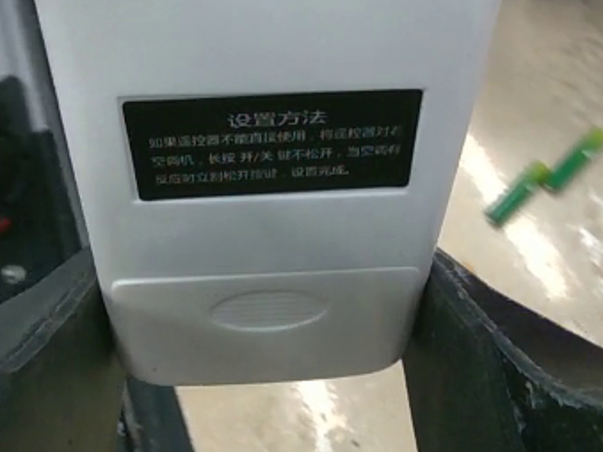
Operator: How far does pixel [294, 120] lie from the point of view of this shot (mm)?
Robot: 86 millimetres
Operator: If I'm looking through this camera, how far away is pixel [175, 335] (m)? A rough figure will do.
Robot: 0.11 metres
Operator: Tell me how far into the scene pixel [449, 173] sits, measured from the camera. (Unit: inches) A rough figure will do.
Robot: 4 inches
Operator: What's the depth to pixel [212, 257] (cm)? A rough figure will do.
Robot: 10 centimetres
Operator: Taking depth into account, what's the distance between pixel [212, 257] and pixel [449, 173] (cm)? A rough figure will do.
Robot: 4 centimetres
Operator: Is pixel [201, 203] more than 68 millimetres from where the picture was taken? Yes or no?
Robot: Yes
